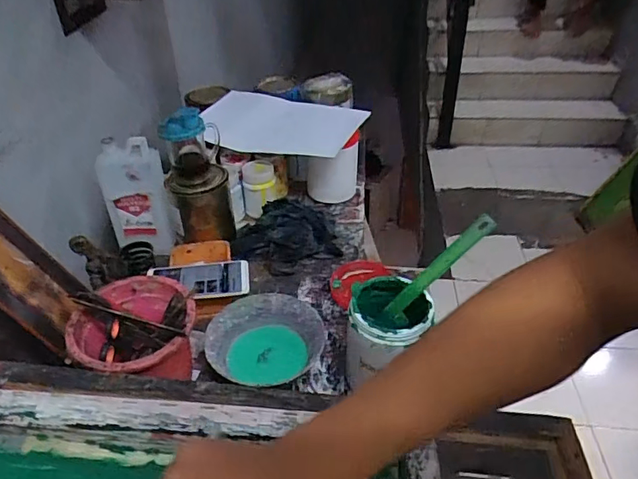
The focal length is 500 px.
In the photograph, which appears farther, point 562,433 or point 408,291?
point 408,291

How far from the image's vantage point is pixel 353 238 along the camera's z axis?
0.943 metres

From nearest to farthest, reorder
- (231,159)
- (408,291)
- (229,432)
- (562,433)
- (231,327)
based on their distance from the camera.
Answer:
(229,432), (562,433), (408,291), (231,327), (231,159)

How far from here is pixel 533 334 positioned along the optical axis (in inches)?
12.90

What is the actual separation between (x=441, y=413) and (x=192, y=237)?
655 mm

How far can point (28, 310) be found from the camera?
0.620 meters

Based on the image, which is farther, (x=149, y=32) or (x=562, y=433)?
(x=149, y=32)

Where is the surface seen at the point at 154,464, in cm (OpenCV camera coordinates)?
(-14.3, 19.5, 42.3)

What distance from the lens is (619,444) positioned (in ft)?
4.830

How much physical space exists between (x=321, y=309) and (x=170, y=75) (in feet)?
2.459

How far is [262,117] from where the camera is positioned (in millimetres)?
1112

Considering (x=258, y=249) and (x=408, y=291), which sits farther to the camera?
(x=258, y=249)

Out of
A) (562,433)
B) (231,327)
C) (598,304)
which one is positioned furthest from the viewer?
(231,327)

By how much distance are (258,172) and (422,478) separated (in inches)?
26.89

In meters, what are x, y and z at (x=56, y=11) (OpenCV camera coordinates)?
(-0.457, -0.397, 0.837)

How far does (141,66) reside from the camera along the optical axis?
3.691ft

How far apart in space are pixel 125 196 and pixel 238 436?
542 millimetres

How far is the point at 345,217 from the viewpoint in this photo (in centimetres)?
98.7

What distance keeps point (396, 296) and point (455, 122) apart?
2366 millimetres

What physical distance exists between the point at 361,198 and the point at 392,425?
759 mm

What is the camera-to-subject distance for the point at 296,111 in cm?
108.8

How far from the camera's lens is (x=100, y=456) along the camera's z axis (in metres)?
0.425

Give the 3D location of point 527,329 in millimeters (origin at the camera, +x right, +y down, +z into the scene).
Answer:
(133, 58, 328)
